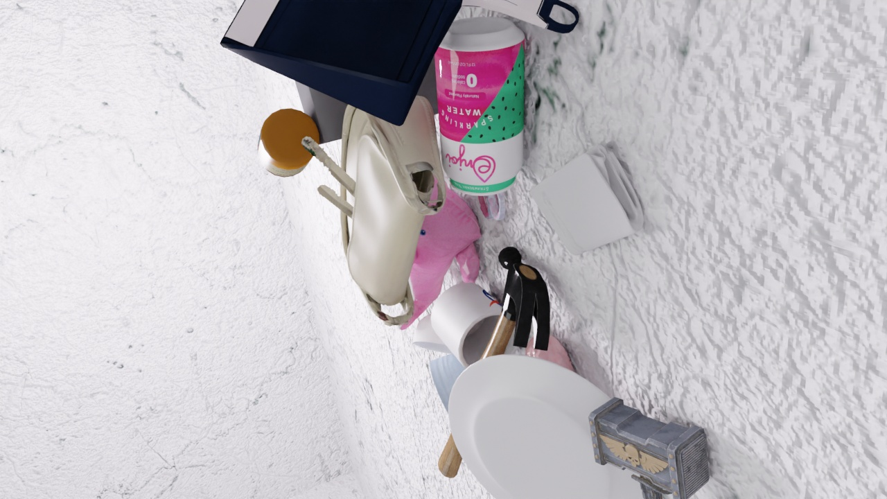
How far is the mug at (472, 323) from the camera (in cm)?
86.0
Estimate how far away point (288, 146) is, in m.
0.774
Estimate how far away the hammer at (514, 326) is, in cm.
76.8
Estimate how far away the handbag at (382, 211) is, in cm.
72.0
